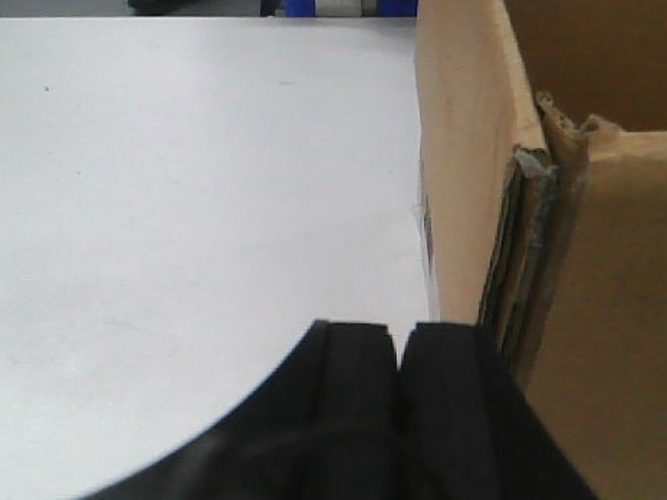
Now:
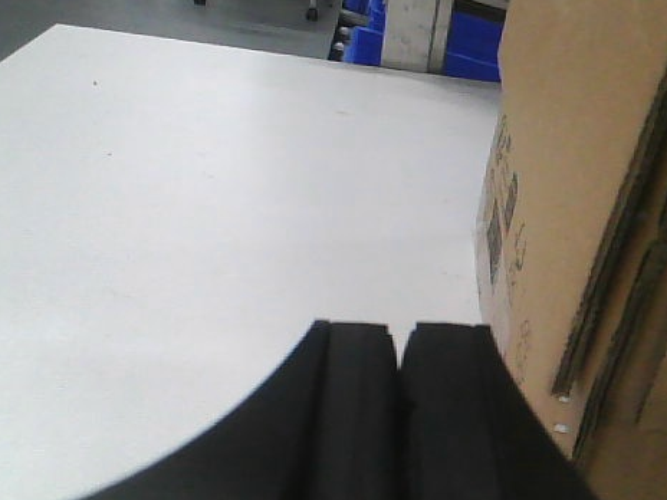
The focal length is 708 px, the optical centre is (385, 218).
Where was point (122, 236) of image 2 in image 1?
[110, 261]
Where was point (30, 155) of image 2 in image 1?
[7, 186]
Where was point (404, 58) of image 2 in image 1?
[338, 3]
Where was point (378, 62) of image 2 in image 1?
[313, 12]
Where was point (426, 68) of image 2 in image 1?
[360, 11]
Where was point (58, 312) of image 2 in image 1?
[72, 349]
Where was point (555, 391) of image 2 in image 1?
hidden
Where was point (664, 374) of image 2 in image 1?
hidden
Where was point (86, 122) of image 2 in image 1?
[49, 138]
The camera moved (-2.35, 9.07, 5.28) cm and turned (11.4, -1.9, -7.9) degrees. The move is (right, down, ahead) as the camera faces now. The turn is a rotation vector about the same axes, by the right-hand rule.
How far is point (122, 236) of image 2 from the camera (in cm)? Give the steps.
Same point in image 1: (110, 261)
Lens distortion: small
With the camera's turn undone = (110, 261) rotated by (-11.4, 1.9, 7.9) degrees = (117, 366)
Disparity in y = 366 - 236 = 130 px
Pixels from centre = 366 - 218 = 148 px
Depth = (focal length * move down - pixels from centre * move ahead) / disparity = (708 * 9.07 - 148 * 5.28) / 130 = (6421.56 - 781.44) / 130 = 5640.12 / 130 = 43.4 cm
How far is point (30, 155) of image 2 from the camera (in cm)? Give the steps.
Same point in image 1: (7, 186)
Lens distortion: small
With the camera's turn undone = (7, 186) rotated by (-11.4, 1.9, 7.9) degrees = (34, 277)
Disparity in y = 277 - 155 = 122 px
Pixels from centre = 277 - 218 = 59 px
Depth = (focal length * move down - pixels from centre * move ahead) / disparity = (708 * 9.07 - 59 * 5.28) / 122 = (6421.56 - 311.52) / 122 = 6110.04 / 122 = 50.1 cm
